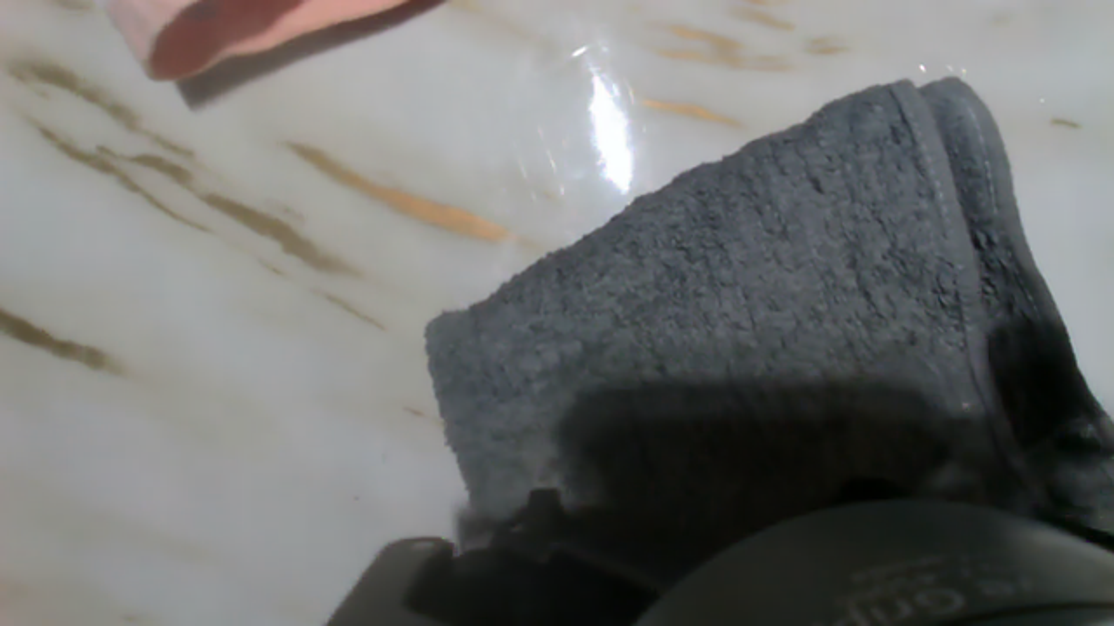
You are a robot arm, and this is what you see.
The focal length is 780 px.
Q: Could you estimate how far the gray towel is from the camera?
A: 0.193 m
